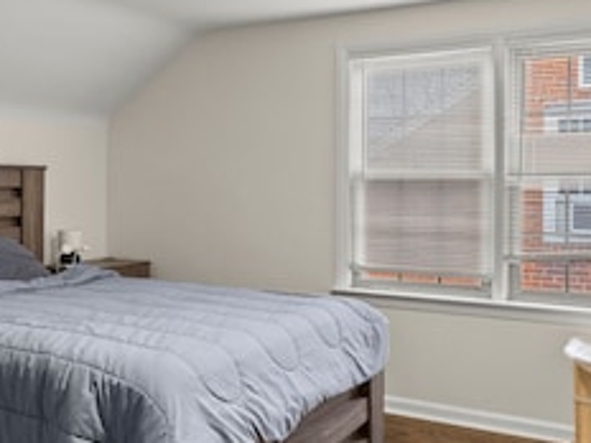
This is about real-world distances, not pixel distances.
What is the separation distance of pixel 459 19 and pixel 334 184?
1.11 meters

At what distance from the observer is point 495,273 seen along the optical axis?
4.36 m

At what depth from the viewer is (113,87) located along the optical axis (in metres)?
5.18

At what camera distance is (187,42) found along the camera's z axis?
5111 mm

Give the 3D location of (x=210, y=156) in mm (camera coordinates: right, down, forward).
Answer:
(-533, -405, 5101)

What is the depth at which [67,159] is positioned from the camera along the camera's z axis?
522 cm

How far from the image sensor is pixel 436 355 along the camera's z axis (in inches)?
175

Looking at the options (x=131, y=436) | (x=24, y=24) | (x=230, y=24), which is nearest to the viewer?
(x=131, y=436)

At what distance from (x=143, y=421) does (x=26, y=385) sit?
18.1 inches

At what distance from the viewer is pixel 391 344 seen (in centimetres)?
456

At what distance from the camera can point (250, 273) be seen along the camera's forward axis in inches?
197

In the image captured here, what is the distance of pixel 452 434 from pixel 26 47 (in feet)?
9.63

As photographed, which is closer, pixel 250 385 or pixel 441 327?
pixel 250 385

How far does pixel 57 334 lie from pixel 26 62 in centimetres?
216

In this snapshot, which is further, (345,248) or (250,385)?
(345,248)

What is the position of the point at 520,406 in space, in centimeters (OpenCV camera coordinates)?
(110, 91, 424)

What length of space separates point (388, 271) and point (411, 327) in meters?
0.35

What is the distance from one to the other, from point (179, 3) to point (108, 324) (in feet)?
6.61

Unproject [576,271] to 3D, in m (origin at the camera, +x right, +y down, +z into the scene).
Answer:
(1.38, 0.24, 4.23)

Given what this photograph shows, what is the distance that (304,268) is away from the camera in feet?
15.8

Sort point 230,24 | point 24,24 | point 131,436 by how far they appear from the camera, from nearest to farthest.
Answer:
point 131,436, point 24,24, point 230,24

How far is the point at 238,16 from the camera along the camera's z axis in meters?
4.64
